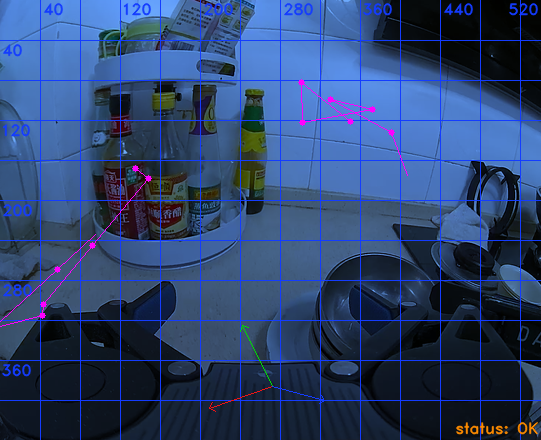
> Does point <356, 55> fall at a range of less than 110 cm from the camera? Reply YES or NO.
YES.
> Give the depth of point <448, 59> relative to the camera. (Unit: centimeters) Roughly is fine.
~43 cm.
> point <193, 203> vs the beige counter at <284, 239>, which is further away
The beige counter at <284, 239>.
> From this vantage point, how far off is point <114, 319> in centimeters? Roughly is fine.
~8 cm.
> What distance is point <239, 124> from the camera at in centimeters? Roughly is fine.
~59 cm.
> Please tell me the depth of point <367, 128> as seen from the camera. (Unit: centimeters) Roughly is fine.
~58 cm.
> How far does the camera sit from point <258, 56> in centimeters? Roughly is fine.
~52 cm.
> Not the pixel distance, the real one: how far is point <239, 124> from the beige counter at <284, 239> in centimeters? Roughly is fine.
~28 cm.
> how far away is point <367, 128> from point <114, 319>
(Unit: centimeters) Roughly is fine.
~62 cm.
